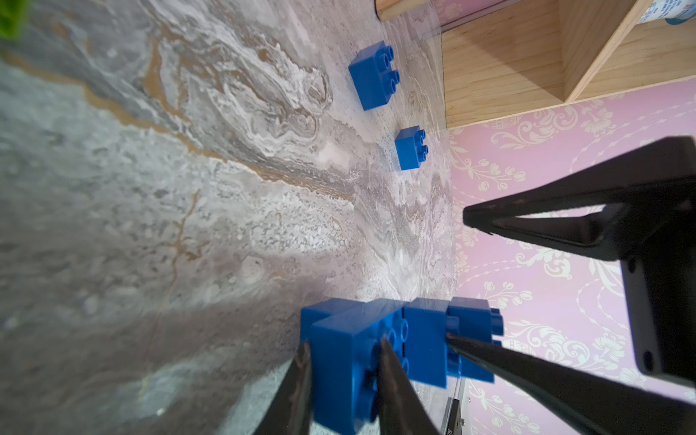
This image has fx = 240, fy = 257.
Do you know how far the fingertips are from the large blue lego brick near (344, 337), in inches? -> around 0.6 inches
